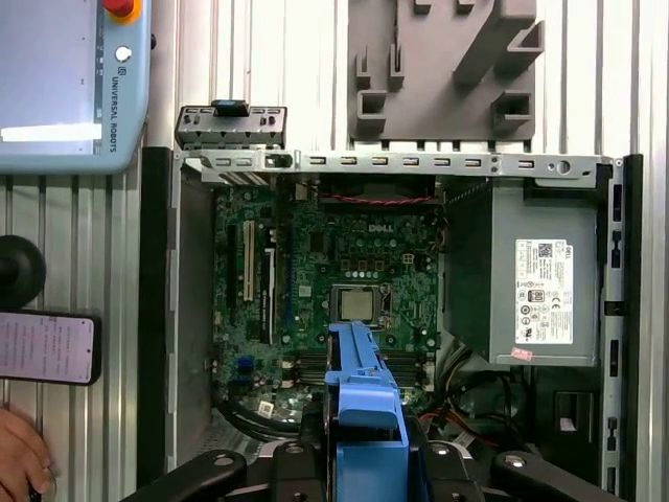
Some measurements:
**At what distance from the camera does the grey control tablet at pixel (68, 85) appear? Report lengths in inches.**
17 in from the camera.

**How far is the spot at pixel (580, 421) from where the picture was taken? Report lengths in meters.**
Roughly 0.31 m from the viewpoint.

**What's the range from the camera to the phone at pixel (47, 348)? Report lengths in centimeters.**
Close to 46 cm.

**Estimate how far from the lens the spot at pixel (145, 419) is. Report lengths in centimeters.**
Close to 30 cm.

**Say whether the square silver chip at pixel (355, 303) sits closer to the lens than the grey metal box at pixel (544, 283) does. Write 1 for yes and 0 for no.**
0

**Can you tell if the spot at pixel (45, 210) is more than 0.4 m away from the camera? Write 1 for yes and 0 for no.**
1

